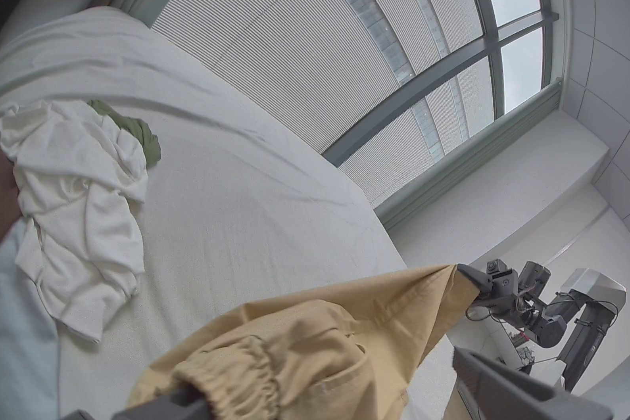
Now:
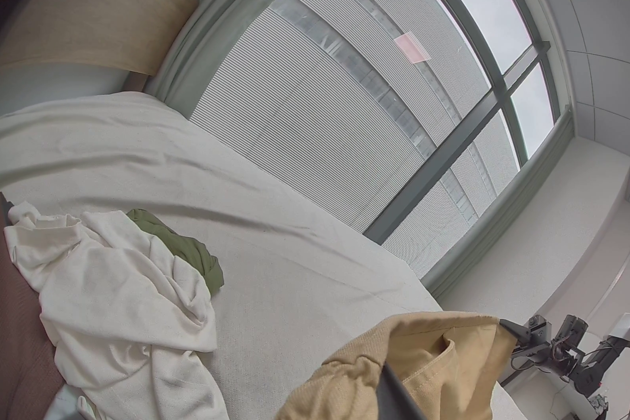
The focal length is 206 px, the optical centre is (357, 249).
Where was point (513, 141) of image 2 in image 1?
[493, 90]
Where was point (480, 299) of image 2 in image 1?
[431, 237]
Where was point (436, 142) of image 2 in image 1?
[411, 72]
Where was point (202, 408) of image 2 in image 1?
[120, 235]
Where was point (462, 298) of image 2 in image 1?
[414, 233]
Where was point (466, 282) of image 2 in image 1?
[420, 218]
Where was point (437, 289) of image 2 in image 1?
[391, 220]
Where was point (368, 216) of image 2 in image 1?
[330, 135]
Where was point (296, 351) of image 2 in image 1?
[218, 220]
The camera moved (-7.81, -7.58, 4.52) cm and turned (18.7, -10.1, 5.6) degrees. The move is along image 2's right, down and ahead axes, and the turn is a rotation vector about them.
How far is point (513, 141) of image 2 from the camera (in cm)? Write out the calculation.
Same point in image 1: (493, 90)
Lens distortion: too large to triangulate
Depth by eye ~ 149.8 cm
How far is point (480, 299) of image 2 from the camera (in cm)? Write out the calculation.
Same point in image 1: (431, 237)
Lens distortion: too large to triangulate
Depth by eye ~ 180.2 cm
